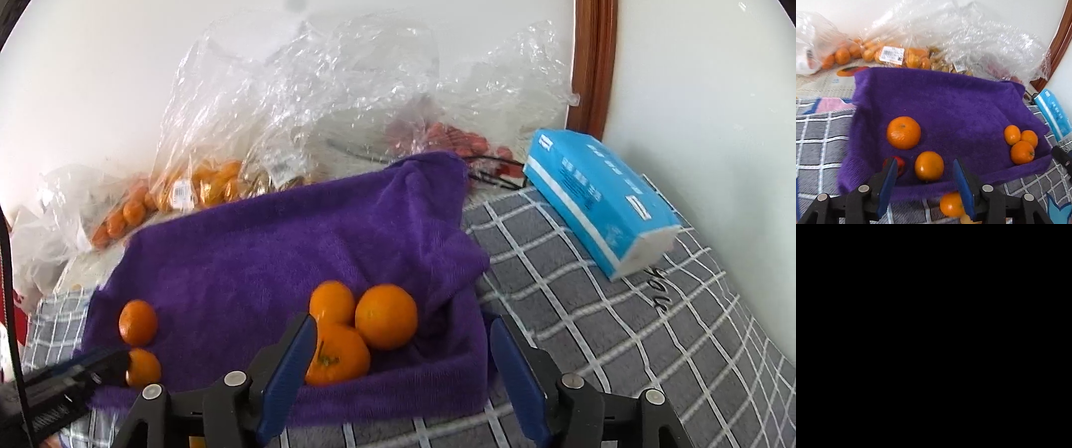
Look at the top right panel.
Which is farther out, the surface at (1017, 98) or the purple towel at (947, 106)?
surface at (1017, 98)

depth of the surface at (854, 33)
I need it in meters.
0.312

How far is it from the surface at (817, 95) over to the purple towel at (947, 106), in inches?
9.4

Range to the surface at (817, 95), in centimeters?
19.8

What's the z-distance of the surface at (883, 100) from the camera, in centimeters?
21.7

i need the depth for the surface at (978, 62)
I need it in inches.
12.6

